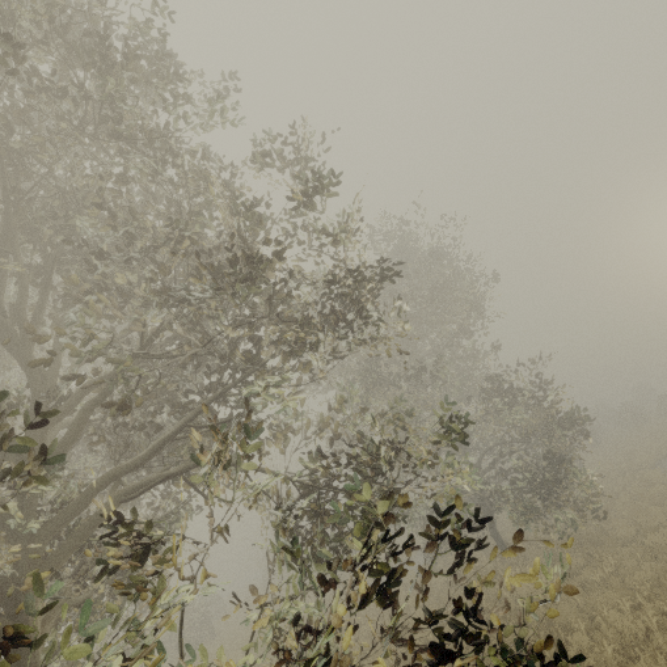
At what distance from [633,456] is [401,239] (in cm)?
2048

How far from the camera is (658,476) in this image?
20.7m

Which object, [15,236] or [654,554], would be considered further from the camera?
[654,554]

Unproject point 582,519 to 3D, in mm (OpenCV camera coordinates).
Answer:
(8004, 5928, 14618)

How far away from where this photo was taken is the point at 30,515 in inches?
232

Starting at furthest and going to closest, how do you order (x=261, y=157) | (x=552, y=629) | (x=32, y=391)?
(x=552, y=629) > (x=261, y=157) > (x=32, y=391)

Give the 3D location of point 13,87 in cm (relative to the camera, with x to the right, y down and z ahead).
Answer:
(-475, -366, 568)

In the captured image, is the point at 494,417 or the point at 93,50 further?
the point at 494,417

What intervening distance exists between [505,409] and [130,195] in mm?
17194

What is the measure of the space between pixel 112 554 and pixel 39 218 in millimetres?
6550

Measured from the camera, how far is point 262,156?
7.79m

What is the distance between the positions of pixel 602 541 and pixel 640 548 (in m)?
2.71

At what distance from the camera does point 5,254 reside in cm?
700

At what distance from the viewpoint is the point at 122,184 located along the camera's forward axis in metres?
6.80

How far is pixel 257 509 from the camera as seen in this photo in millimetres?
10111

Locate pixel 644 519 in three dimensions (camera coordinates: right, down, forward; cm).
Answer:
(1101, 653, 1623)

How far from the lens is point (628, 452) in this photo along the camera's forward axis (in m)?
29.7

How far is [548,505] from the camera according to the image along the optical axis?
50.7ft

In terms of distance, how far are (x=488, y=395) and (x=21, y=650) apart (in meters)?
15.0

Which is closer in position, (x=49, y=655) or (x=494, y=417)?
(x=49, y=655)

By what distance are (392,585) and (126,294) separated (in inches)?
247

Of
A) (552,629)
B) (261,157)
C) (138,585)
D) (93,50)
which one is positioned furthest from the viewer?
(552,629)
